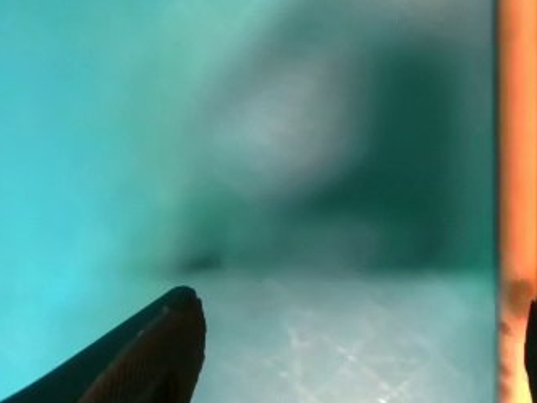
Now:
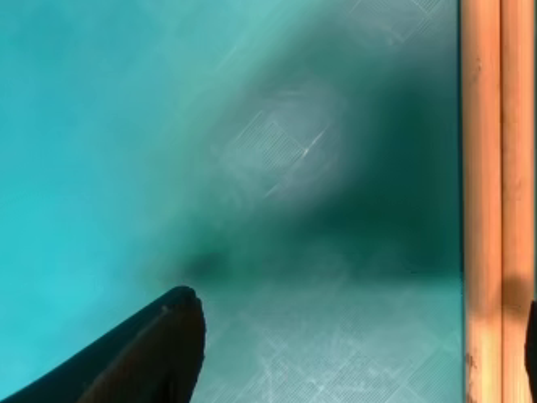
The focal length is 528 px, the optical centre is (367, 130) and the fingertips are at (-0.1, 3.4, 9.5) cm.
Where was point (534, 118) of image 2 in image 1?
out of view
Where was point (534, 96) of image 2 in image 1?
out of view
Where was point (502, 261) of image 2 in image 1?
out of view
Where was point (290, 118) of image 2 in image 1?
[298, 88]
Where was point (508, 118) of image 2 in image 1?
out of view
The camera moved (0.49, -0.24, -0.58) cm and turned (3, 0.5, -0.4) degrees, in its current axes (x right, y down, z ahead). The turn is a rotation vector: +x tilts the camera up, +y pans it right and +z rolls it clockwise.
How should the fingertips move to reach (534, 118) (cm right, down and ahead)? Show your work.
Same point in image 1: out of view, so can't triangulate
Estimated depth ≈ 10.5 cm
Right of the camera = (x - centre x) * depth / focal length = (534 - 367) * 10.5 / 528 = 3.3 cm
Down from the camera = (y - centre y) * depth / focal length = (118 - 130) * 10.5 / 528 = -0.2 cm
Offset = (right, down, depth) - fingertips = (3.3, -0.2, 10.5) - (-0.1, 3.4, 9.5) = (3.4, -3.6, 1.0) cm
Between the fingers? no
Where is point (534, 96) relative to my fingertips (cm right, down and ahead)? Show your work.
Same point in image 1: out of view, so can't triangulate
Estimated depth ≈ 10.4 cm
Right of the camera = (x - centre x) * depth / focal length = (534 - 367) * 10.4 / 528 = 3.3 cm
Down from the camera = (y - centre y) * depth / focal length = (96 - 130) * 10.4 / 528 = -0.7 cm
Offset = (right, down, depth) - fingertips = (3.3, -0.7, 10.4) - (-0.1, 3.4, 9.5) = (3.4, -4.1, 0.9) cm
Between the fingers? no
